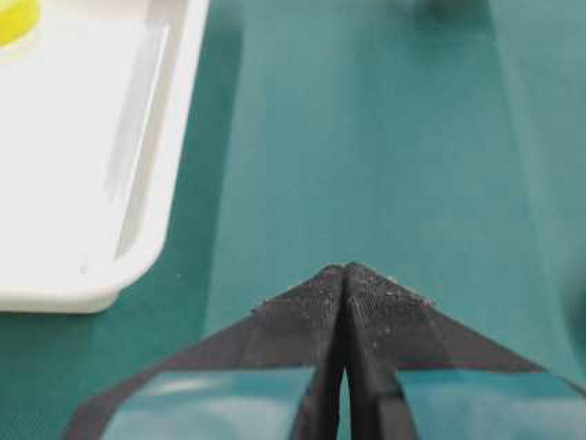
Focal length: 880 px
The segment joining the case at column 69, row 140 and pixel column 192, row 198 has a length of 7 centimetres.
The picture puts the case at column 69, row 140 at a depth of 43 centimetres.
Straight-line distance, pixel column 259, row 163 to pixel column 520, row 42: 19 centimetres.
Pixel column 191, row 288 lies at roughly 37 centimetres from the camera.
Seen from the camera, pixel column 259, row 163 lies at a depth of 42 centimetres.
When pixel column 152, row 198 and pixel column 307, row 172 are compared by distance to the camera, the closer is pixel column 152, row 198.
